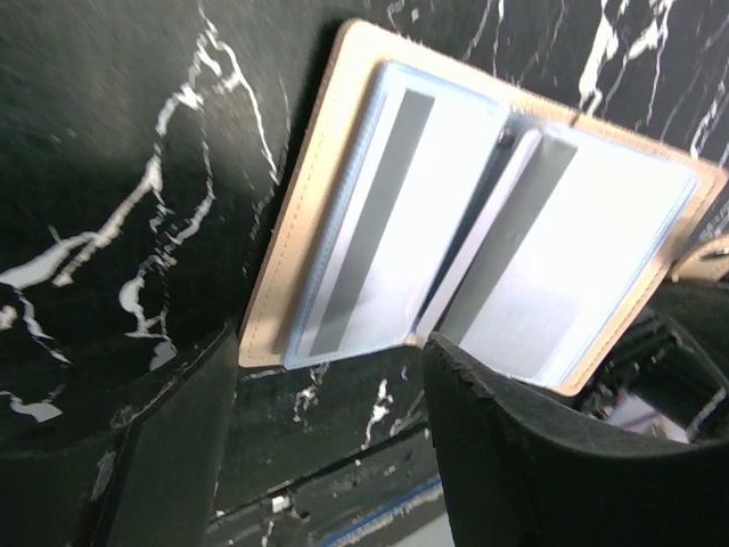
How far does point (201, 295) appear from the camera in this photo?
0.438 ft

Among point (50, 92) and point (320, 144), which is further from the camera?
point (320, 144)

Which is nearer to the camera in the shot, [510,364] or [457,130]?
[457,130]

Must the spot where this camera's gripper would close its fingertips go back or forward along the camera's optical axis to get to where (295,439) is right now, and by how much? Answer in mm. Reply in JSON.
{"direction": "forward", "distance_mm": 52}

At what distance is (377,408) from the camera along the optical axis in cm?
22.8

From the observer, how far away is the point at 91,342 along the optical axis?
120 millimetres

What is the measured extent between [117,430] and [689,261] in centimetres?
19.5

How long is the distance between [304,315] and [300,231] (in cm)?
2.7

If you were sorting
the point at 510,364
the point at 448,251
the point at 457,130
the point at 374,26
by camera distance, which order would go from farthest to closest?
the point at 510,364 > the point at 448,251 > the point at 457,130 > the point at 374,26

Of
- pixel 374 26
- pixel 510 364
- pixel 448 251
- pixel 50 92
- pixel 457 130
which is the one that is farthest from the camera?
pixel 510 364

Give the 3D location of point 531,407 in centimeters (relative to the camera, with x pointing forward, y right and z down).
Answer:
(8.9, 2.9, 2.4)

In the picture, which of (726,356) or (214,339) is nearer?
(214,339)

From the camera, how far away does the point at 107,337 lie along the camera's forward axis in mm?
122

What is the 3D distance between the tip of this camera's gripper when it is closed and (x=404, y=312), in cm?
4.1

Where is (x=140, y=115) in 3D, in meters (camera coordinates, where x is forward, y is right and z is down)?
(0.100, -0.047, -0.033)

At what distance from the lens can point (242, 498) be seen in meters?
0.200

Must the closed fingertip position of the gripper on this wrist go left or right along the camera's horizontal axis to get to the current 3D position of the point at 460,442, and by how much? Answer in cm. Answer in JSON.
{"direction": "right", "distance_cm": 3.2}

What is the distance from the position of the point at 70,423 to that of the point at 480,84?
132mm

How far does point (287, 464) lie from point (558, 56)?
188 millimetres

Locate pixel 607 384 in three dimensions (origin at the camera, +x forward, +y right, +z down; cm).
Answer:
(44.1, 21.2, 9.7)

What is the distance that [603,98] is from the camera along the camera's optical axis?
0.670 feet

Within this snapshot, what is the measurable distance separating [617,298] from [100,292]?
17.7cm

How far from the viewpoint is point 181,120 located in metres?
0.106

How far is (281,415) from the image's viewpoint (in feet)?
0.610

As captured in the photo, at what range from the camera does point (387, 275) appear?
0.531ft

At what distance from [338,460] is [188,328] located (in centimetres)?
13.0

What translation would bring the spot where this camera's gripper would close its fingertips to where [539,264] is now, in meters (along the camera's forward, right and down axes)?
(0.030, 0.074, -0.022)
